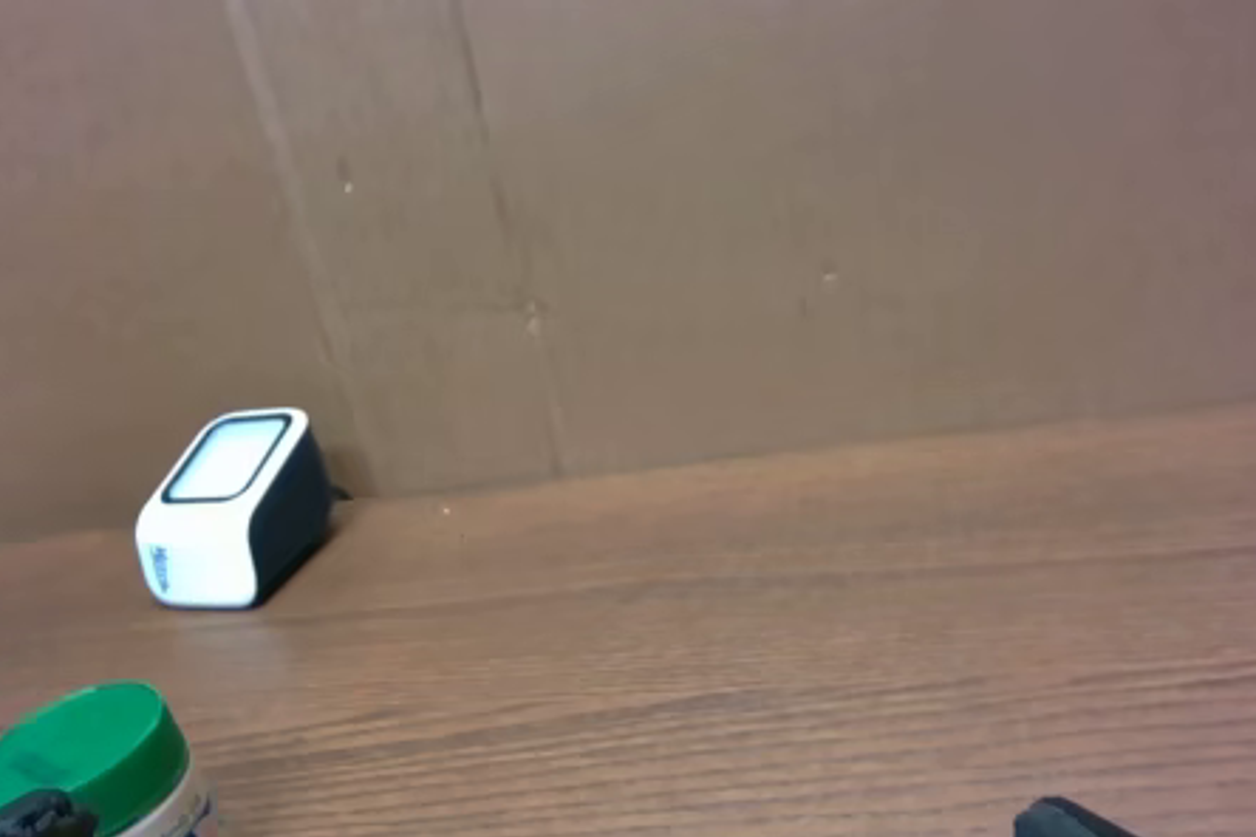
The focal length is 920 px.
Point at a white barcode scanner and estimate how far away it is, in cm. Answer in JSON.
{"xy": [230, 527], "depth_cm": 55.2}
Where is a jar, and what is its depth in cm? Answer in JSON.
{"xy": [100, 747], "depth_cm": 31.3}
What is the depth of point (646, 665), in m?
0.437
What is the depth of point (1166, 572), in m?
0.419
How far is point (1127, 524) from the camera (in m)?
0.461
